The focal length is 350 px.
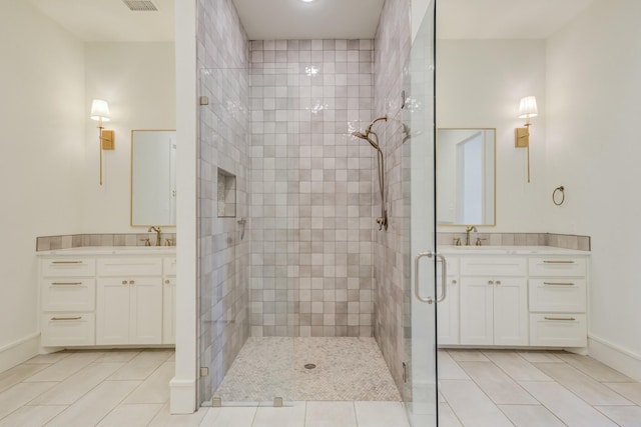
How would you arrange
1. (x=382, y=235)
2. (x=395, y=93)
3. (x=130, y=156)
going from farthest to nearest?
(x=130, y=156) > (x=382, y=235) > (x=395, y=93)

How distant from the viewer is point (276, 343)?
2277 millimetres

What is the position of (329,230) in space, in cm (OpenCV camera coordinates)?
(7, 15, 300)

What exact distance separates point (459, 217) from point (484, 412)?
190 centimetres

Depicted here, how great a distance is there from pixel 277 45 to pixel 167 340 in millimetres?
2984

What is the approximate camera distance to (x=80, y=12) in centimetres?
304

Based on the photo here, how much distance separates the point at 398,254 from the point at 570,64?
2.62m

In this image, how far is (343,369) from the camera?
262cm

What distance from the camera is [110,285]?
3.04 m

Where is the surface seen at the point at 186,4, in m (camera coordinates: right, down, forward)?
(-0.81, -1.27, 2.12)

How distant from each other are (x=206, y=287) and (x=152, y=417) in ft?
2.56

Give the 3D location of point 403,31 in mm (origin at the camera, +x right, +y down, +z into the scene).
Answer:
(523, -1155, 2223)

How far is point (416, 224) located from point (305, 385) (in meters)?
1.39

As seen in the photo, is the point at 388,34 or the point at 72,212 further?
the point at 72,212

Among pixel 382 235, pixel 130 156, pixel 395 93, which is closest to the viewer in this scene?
pixel 395 93

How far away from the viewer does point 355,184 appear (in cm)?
328

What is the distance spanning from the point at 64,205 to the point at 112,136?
0.80 metres

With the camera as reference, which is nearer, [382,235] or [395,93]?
[395,93]

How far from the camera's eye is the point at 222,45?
2.65m

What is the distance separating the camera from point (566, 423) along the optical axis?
1989 mm

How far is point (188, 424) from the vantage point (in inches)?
76.7

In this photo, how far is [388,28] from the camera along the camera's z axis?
2730mm

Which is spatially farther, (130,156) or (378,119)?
(130,156)
